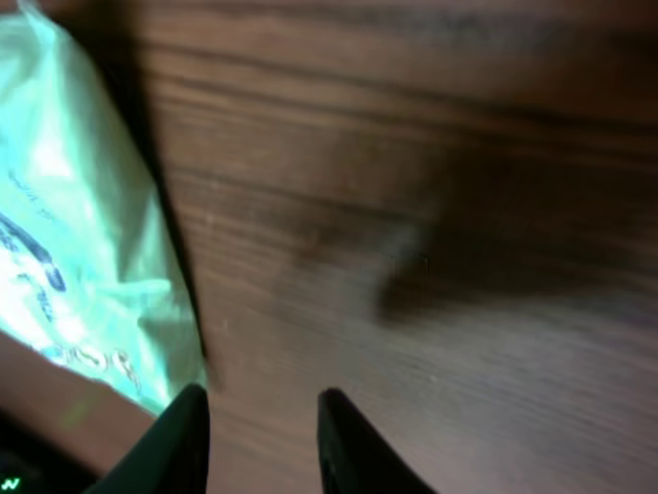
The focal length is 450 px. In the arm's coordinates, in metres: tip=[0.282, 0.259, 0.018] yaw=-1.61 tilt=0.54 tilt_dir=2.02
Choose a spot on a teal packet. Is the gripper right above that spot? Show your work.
Teal packet: at (14, 177)
Going straight down, the gripper lands at: (318, 323)
Error right in the image ≈ -0.061 m
Error up in the image ≈ 0.039 m
Image right, in the arm's axes = (cos(yaw), sin(yaw)) = (cos(-1.61), sin(-1.61)) = (-0.039, -0.999)
Image up, in the arm's axes = (-sin(yaw), cos(yaw)) = (0.999, -0.039)
Move = error right * image right + error up * image up = -0.061 * (-0.039, -0.999) + 0.039 * (0.999, -0.039) = (0.041, 0.059) m
New position = tip + move = (0.282, 0.259) + (0.041, 0.059) = (0.323, 0.318) m
Distance to move = sqrt(0.041^2 + 0.059^2) = 0.072 m
Lined up (within 0.02 m)? 0.072 >= 0.02, so no
